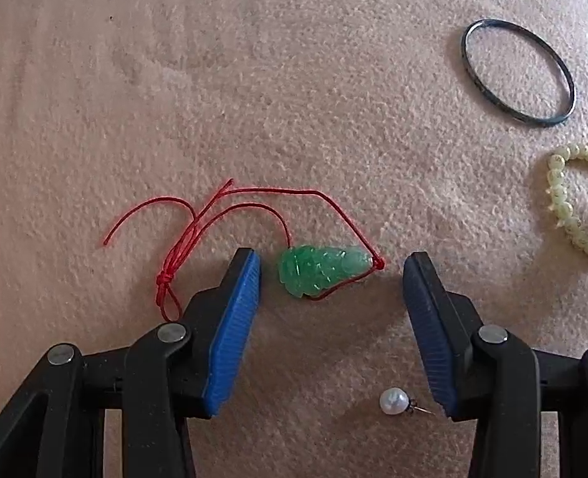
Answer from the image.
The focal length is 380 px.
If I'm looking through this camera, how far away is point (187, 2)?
168 millimetres
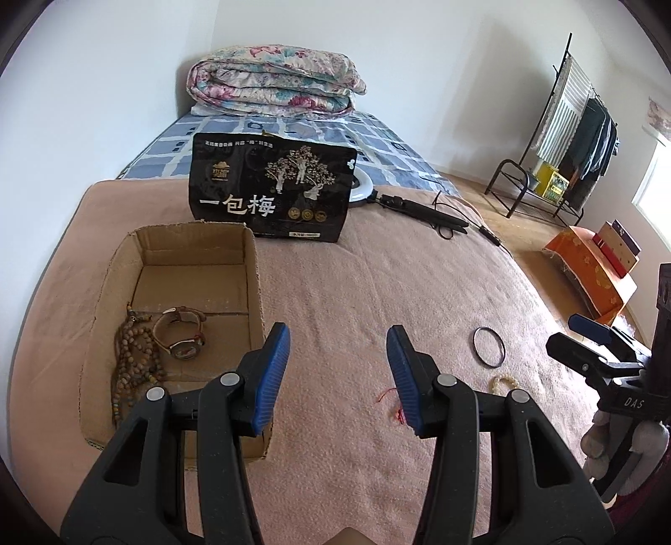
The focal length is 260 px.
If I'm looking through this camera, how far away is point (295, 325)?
293 millimetres
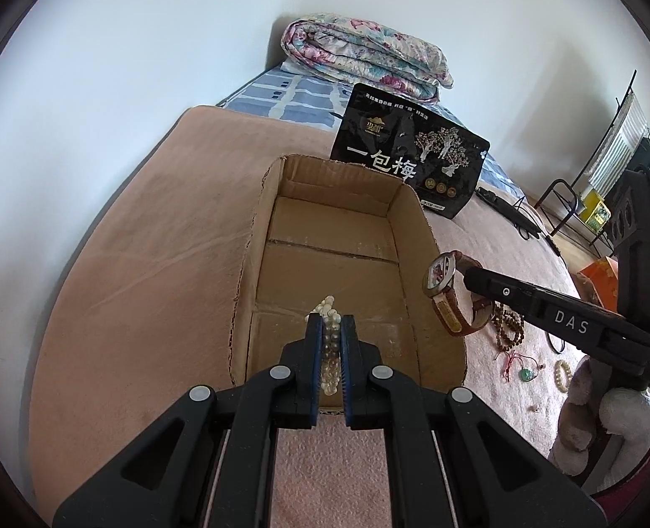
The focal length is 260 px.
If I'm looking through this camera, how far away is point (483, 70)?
1051 millimetres
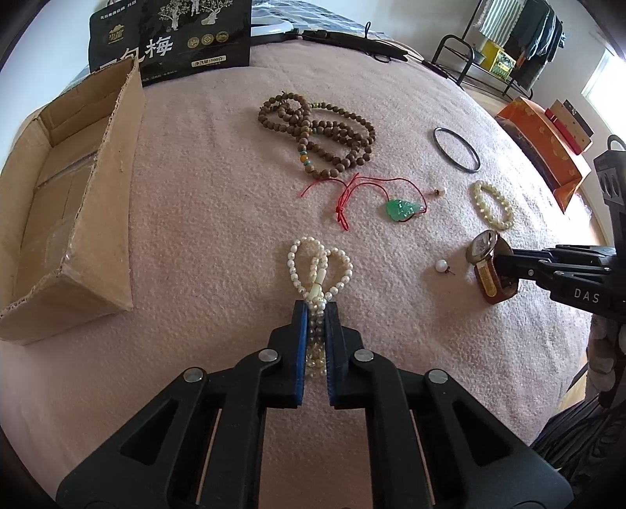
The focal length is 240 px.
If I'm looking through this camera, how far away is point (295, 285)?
129 millimetres
